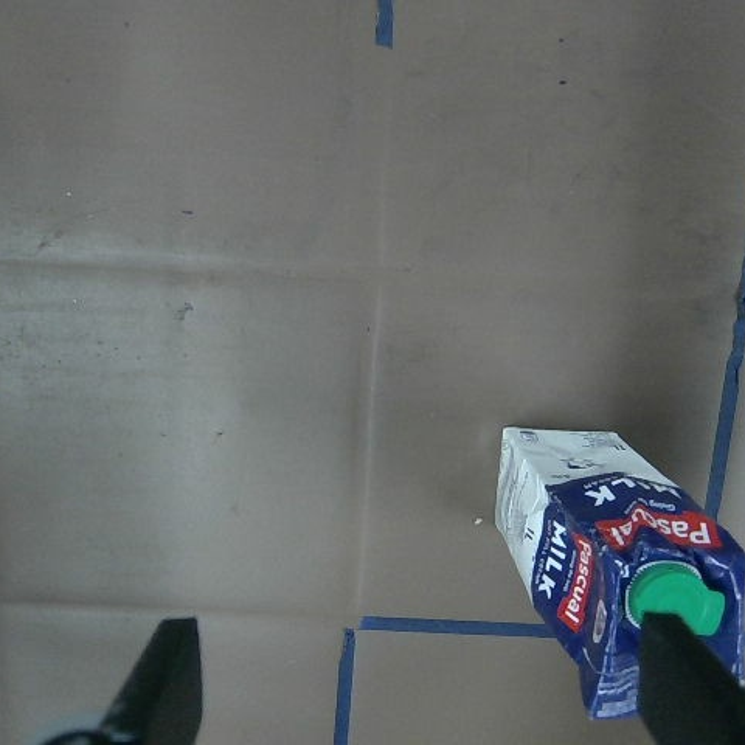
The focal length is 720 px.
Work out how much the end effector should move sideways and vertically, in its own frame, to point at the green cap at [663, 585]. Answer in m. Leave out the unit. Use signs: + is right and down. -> [0.106, 0.038]
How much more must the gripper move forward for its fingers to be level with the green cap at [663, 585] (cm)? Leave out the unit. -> 12.1
